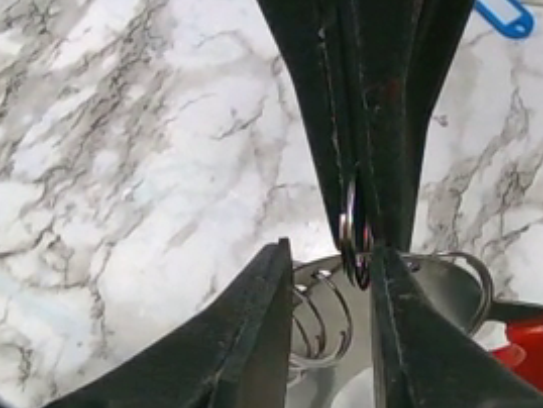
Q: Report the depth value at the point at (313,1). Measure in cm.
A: 12.4 centimetres
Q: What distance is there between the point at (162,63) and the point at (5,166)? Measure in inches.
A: 3.6 inches
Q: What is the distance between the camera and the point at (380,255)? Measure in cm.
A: 13.7 centimetres
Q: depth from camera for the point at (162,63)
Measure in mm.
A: 408 millimetres
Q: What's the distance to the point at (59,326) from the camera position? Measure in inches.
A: 13.2 inches
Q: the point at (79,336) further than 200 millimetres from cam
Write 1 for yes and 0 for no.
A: 1
